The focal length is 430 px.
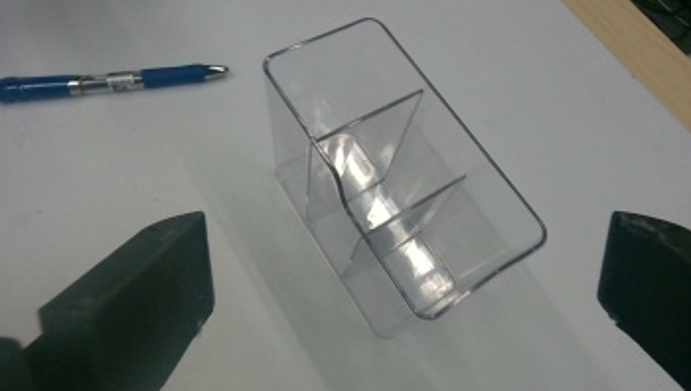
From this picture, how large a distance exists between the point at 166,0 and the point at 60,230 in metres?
0.18

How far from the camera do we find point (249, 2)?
329mm

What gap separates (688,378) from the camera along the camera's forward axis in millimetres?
68

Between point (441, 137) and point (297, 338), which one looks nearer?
point (441, 137)

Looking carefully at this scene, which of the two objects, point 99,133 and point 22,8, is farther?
point 22,8

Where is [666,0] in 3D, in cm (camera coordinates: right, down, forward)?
(102.1, -61.9, 131.9)

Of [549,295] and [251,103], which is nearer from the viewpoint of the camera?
[549,295]

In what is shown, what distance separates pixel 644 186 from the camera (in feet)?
0.98

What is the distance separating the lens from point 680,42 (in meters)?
1.25

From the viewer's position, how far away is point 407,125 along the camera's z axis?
8.19 inches

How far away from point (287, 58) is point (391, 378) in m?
0.17

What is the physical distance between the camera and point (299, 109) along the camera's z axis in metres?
0.20

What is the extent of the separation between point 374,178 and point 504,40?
0.17 metres

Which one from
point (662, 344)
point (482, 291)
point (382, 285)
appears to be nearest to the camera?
point (662, 344)

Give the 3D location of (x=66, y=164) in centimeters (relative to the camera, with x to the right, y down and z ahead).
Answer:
(-16.7, -1.8, 26.3)

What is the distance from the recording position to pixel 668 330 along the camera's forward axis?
0.07 metres

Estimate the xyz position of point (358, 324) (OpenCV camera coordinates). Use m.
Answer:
(0.008, 0.074, 0.243)

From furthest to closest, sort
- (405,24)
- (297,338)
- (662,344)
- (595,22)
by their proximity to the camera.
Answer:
(595,22) > (405,24) > (297,338) > (662,344)

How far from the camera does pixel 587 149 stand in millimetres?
307

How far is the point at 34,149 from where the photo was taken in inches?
10.43

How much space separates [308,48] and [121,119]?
0.507ft

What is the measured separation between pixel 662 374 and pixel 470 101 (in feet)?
0.70

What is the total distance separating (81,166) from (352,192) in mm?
164
